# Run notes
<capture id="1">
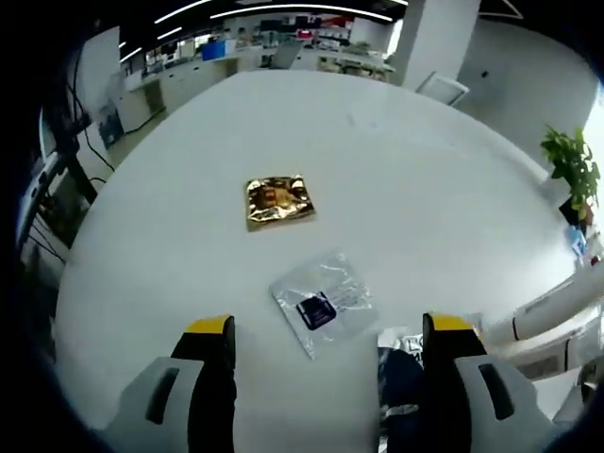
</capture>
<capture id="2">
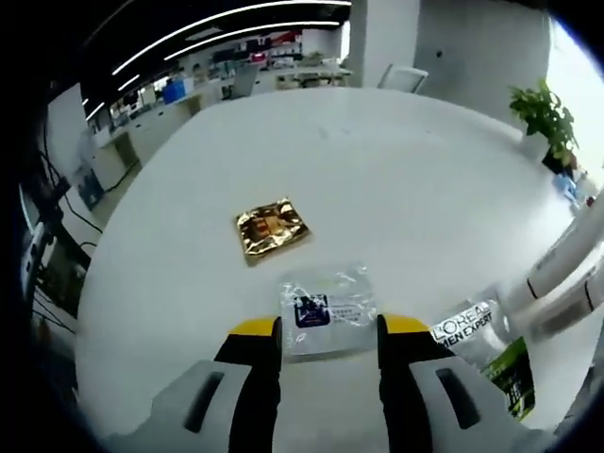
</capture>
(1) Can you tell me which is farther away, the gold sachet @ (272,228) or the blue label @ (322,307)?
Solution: gold sachet
